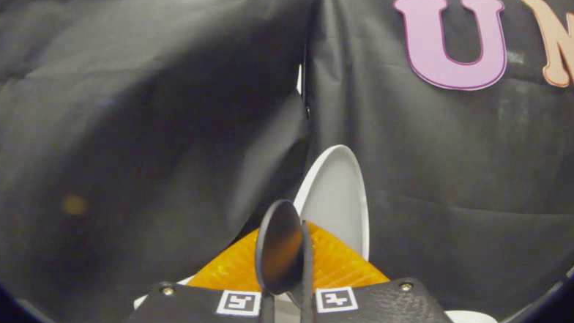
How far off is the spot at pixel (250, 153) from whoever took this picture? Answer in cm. 46.7
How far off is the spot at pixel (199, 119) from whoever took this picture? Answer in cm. 34.8
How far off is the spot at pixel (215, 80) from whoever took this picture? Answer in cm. 34.9
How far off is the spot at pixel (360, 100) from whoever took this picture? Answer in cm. 61.8
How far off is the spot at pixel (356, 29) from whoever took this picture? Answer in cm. 58.0
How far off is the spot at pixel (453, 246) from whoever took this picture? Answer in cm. 50.7
